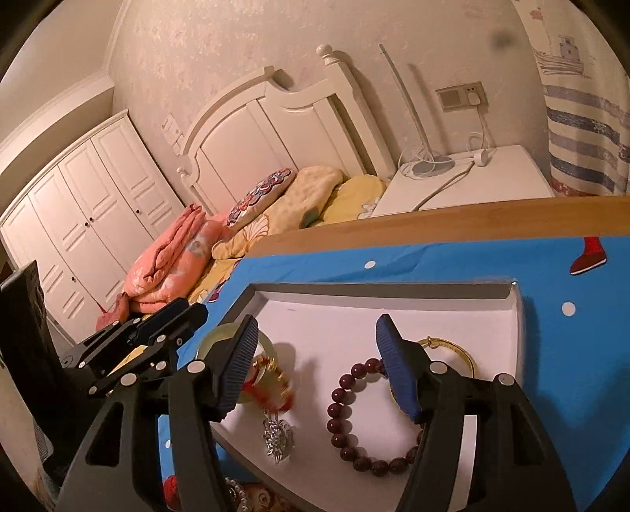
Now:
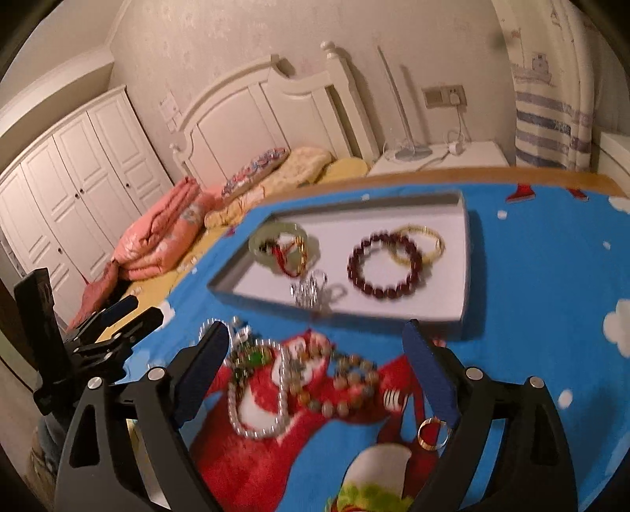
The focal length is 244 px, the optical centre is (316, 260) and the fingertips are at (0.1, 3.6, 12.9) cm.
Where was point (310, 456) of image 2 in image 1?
out of view
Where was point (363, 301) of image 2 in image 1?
[343, 467]
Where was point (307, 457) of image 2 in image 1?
out of view
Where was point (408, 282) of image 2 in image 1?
[410, 458]
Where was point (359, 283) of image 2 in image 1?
[339, 444]
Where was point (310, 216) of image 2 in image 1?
[298, 294]
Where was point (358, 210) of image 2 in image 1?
[358, 296]
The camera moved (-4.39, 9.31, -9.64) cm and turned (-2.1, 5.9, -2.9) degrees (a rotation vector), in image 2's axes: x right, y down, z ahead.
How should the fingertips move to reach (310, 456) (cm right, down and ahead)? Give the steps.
Same point in image 1: out of view, so can't triangulate
Depth ≈ 12.8 cm
Right of the camera ≈ -0.4 cm
Down from the camera ≈ 13.6 cm
From the fingertips = (right, down, depth) − fingertips = (-0.4, 13.6, 12.8) − (0.1, 3.6, 12.9) = (-0.5, 10.0, -0.1) cm
Would closing now pinch that exact spot? no
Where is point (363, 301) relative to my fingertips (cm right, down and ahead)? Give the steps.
Same point in image 1: (343, 467)
Lens distortion: too large to triangulate
Depth ≈ 21.9 cm
Right of the camera = (x − centre x) × depth / focal length = (363 − 316) × 21.9 / 244 = 4.2 cm
Down from the camera = (y − centre y) × depth / focal length = (301 − 260) × 21.9 / 244 = 3.7 cm
From the fingertips = (right, down, depth) − fingertips = (4.2, 3.7, 21.9) − (0.1, 3.6, 12.9) = (4.1, 0.1, 9.0) cm
Would closing now pinch that exact spot? no
